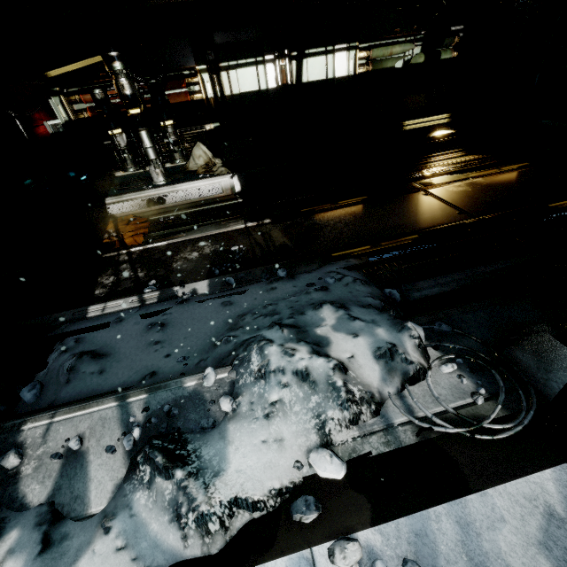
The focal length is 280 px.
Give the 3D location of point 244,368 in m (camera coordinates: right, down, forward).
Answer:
(-0.29, 0.65, 2.17)

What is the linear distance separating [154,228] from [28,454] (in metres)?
4.52

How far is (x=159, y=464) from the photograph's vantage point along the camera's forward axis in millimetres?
1538

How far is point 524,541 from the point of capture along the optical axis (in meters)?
1.32

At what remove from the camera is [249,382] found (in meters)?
2.05

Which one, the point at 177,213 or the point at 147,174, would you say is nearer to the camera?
the point at 177,213

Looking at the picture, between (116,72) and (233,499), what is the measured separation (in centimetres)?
703

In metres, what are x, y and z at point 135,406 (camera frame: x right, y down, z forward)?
(-1.11, 0.92, 2.12)

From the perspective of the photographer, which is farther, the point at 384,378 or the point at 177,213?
the point at 177,213

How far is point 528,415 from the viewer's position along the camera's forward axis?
171 cm

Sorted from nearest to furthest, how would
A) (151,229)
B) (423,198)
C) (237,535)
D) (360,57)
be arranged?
(237,535) → (423,198) → (151,229) → (360,57)

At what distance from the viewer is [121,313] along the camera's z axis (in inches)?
147

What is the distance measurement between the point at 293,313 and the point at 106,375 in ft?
6.42

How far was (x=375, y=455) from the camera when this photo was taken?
5.47ft

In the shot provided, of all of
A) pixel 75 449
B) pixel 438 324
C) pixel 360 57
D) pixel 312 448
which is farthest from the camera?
pixel 360 57

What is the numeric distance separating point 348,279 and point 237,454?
2313 mm

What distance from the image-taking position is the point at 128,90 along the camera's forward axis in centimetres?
552

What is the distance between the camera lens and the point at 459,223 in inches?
173

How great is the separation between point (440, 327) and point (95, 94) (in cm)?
709

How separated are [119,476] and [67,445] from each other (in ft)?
1.68

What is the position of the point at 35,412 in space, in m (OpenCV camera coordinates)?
(-2.21, 1.15, 2.53)

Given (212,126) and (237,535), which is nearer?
(237,535)

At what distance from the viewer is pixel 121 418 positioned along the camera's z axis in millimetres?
2051
